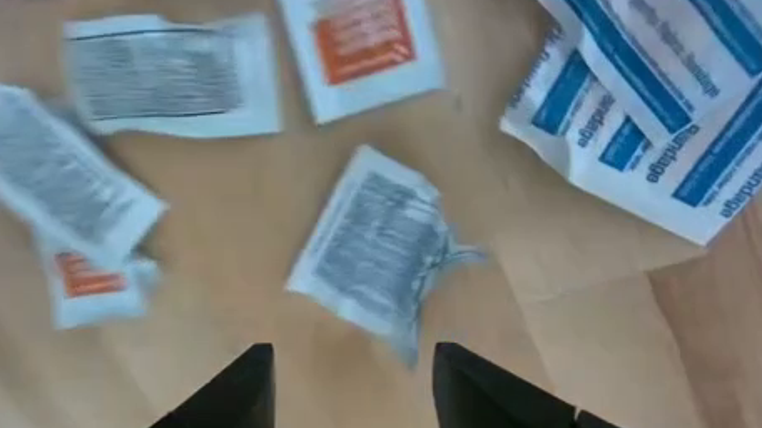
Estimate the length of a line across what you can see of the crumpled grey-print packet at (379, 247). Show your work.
Actual size ≈ 3.6 cm
Opposite edges: (323, 212), (435, 282)
Size in pixels = √((435 - 323)² + (282 - 212)²) = 132 px
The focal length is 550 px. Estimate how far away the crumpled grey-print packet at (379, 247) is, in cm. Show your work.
Depth = focal length · actual size / size in pixels = 550 · 3.6 / 132 = 15.0 cm
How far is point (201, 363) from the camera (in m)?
0.186
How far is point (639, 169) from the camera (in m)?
0.119
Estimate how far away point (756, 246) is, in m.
0.121
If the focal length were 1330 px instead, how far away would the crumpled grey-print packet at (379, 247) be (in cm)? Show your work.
Depth = focal length · actual size / size in pixels = 1330 · 3.6 / 132 = 36.3 cm
